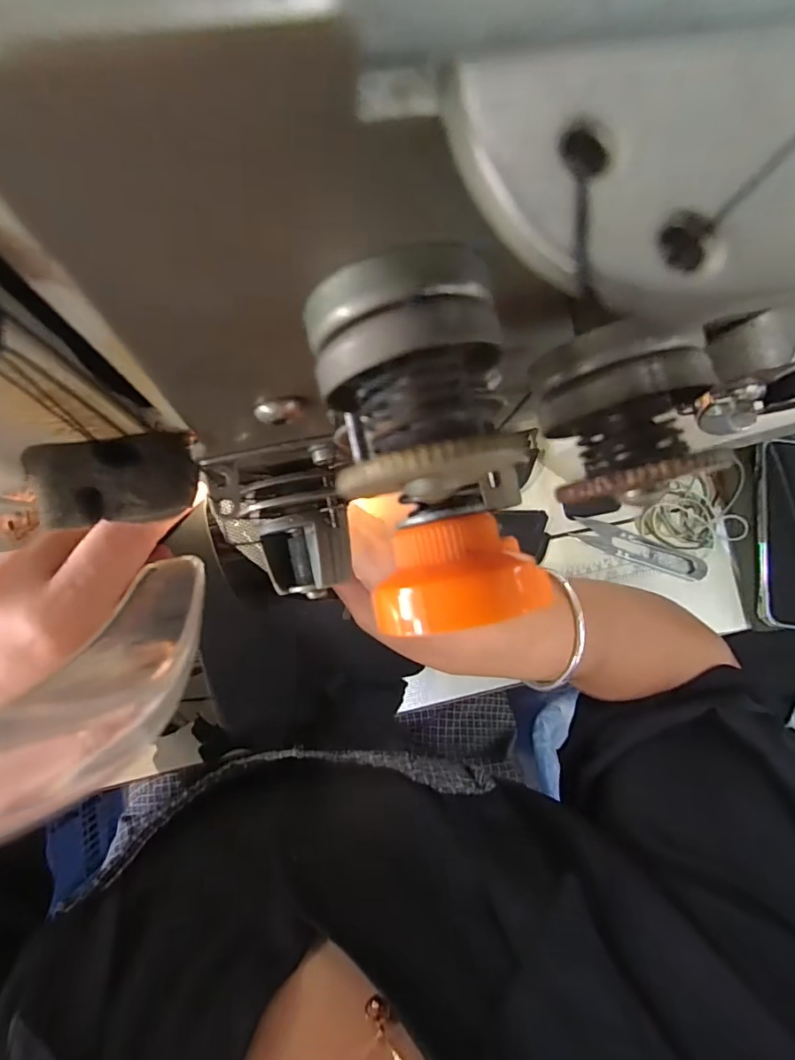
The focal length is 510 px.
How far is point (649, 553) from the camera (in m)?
0.442
